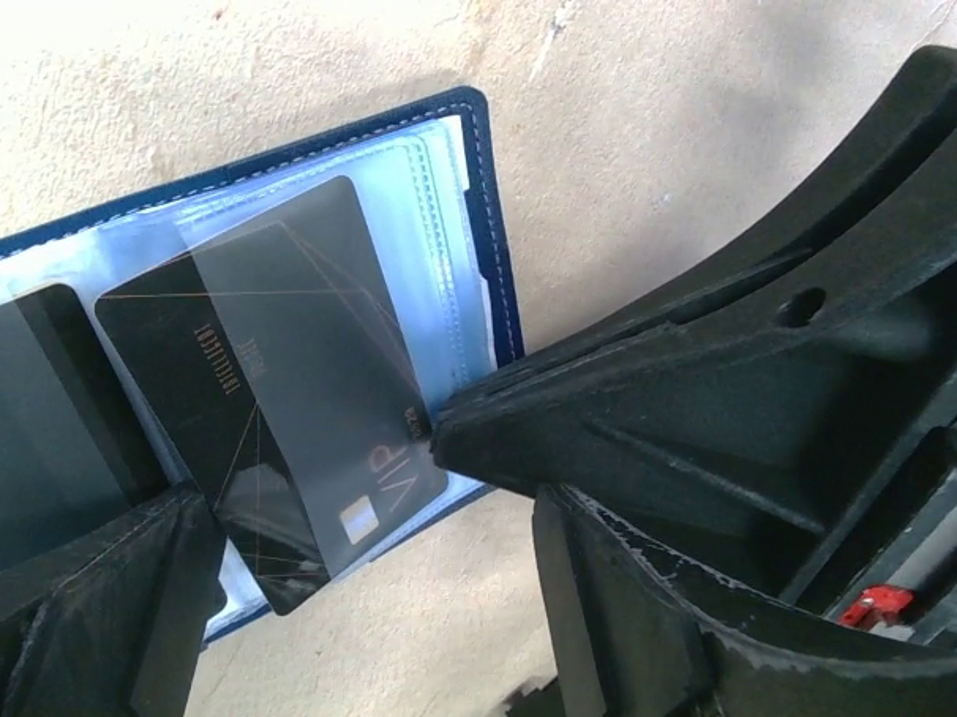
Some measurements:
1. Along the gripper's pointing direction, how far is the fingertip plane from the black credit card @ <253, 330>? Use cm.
1.5 cm
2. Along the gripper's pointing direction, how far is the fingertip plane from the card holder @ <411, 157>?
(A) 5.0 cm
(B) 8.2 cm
A
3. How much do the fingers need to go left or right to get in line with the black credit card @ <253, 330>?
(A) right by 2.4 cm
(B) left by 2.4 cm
B
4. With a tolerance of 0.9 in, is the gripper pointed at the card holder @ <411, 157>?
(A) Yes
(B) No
B
